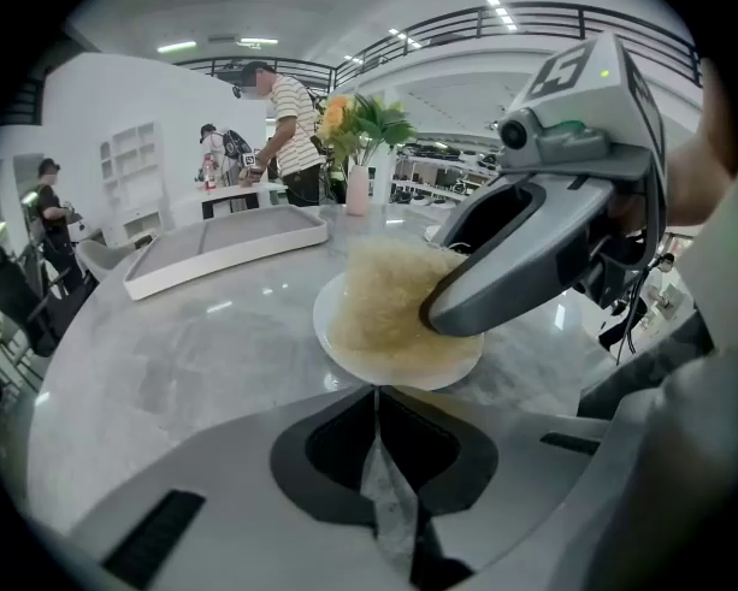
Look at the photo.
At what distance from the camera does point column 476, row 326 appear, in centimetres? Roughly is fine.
8cm from the camera.

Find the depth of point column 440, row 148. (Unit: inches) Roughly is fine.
Estimated at 84in.

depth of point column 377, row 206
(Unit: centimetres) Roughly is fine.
Depth: 59cm.

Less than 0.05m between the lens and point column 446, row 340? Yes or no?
No.

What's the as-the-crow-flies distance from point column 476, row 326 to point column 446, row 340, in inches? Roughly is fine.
Around 1in, point to point.

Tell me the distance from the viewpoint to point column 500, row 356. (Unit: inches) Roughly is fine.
Its depth is about 5in.

